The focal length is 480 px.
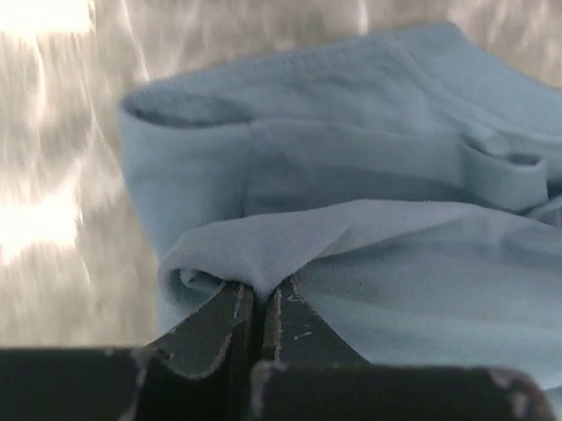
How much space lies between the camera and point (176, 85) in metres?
0.18

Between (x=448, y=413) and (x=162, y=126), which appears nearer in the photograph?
(x=448, y=413)

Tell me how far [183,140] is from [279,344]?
0.12 meters

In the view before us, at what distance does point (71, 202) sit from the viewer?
0.19 meters

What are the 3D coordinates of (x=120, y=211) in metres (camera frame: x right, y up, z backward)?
(-0.064, 0.000, -0.192)

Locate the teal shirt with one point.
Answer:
[412, 197]

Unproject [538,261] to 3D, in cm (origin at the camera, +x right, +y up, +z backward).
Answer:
(11.5, -2.3, -21.1)

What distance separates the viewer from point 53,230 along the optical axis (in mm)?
188

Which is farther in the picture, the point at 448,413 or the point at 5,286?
the point at 5,286

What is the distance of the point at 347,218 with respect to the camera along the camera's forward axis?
160 mm

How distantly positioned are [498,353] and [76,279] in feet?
0.59

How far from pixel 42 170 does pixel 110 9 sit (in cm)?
6.4

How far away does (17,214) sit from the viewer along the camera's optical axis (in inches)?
7.16

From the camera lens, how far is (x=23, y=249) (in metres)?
0.19

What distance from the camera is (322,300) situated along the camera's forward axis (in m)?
0.17

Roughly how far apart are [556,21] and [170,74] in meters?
0.17

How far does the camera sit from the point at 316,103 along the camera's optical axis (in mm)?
196

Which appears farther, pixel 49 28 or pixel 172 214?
pixel 172 214
